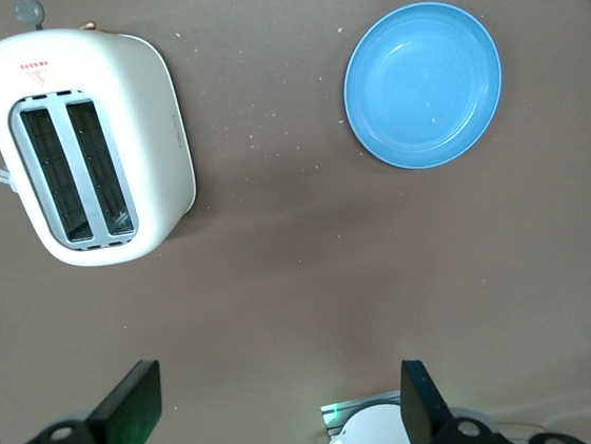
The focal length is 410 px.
Q1. Along the viewing direction, how far away is the surface at (371, 51) in centimeters?
A1. 49.4

Q2. In terms of depth, which comes first from the camera: the surface at (77, 261) or the surface at (230, 222)?
A2. surface at (77, 261)

Q3. the depth at the surface at (580, 387) in centimeters?
A3. 70.4

Q4. Could you estimate how far the surface at (228, 232) is from the camera in centimeters?
A4. 58.2

Q5. I need the actual distance from the surface at (580, 387) to the surface at (574, 19), not the on-screen one. In centimeters, please.
A5. 60.5

Q6. Along the viewing direction, how far away is the surface at (574, 19) in centimeters?
A6. 49.3

Q7. Depth estimate for the surface at (139, 204), please. In centimeters, please.
A7. 39.5

Q8. distance from the surface at (230, 222) to the surface at (77, 261) in centimeters?
A8. 20.9

